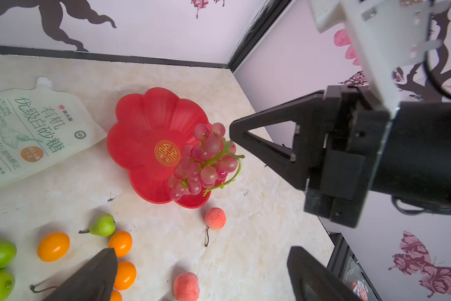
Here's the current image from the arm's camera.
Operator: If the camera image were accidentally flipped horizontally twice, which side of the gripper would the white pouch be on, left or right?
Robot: left
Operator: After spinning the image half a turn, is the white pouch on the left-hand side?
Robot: no
